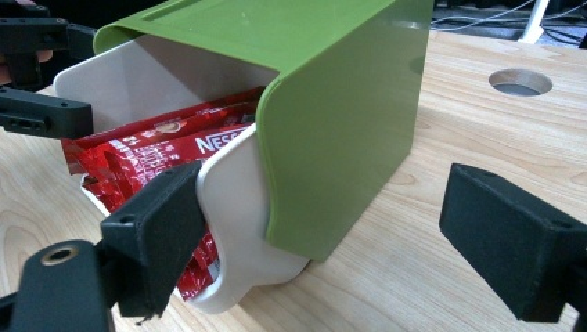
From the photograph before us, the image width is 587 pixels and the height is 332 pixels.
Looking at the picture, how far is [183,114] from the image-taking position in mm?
193

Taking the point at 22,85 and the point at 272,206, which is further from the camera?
the point at 22,85

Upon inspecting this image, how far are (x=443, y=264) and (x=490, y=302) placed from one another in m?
0.03

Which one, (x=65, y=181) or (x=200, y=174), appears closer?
(x=200, y=174)

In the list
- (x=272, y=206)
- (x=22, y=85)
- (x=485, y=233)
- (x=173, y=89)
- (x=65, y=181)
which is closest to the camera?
(x=485, y=233)

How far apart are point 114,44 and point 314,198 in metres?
0.15

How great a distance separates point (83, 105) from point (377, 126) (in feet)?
0.53

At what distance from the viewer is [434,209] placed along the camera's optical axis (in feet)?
0.66

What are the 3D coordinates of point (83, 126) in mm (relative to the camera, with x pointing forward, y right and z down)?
(165, -116, -22)

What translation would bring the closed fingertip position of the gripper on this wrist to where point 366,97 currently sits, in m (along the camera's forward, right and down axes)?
(0.032, 0.026, -0.039)

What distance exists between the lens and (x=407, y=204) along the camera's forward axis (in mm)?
207

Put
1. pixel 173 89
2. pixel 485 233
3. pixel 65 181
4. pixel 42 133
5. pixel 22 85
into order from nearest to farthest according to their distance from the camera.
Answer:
pixel 485 233
pixel 42 133
pixel 173 89
pixel 22 85
pixel 65 181

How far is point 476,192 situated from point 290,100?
0.202 ft

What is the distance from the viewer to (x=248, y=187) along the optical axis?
0.314 feet

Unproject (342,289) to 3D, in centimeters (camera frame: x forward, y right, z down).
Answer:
(17.3, 2.9, 7.2)

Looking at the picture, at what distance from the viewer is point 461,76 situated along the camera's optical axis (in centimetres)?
30.5

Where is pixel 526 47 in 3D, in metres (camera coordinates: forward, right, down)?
(0.325, 0.255, -0.129)

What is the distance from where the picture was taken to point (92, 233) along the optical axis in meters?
0.23

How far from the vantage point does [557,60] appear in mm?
298

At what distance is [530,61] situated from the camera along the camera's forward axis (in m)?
0.30

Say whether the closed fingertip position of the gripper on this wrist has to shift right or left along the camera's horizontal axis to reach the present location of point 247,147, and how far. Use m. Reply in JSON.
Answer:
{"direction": "left", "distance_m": 0.023}

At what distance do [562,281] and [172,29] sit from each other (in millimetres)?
169

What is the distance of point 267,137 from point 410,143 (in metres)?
0.16

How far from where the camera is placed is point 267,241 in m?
0.11

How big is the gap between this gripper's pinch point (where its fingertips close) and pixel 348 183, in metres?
0.06

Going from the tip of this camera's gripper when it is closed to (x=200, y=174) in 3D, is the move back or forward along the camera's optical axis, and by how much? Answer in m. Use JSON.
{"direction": "back", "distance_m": 0.028}

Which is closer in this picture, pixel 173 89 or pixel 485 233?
pixel 485 233
